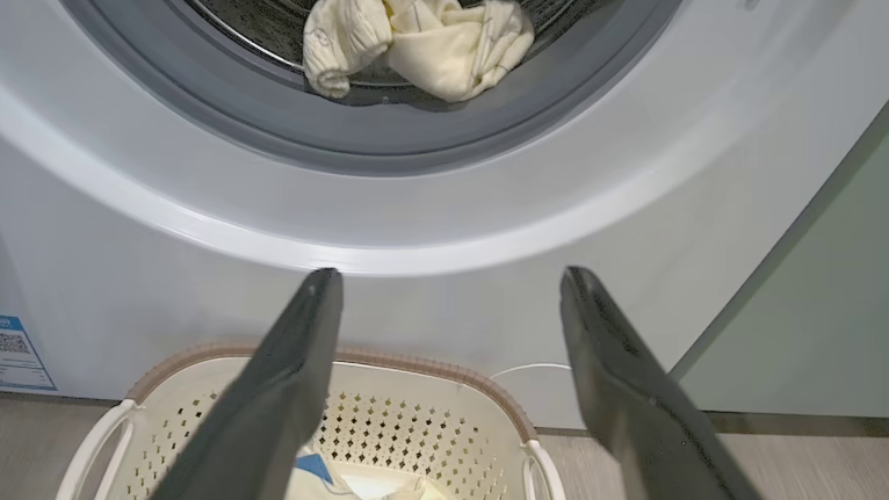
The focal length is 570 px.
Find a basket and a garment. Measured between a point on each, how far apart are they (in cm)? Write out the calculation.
Basket: pixel (421, 418), depth ≈ 46.9 cm
Garment: pixel (452, 46), depth ≈ 34.5 cm
Difference across the image ≈ 27.3 cm
Depth difference = 46.9 - 34.5 = 12.4 cm
Distance = √(difference across the image² + depth difference²) = √(27.3² + 12.4²) = 30.0 cm
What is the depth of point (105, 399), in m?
0.511
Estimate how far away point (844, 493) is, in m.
0.608
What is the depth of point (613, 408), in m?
0.079
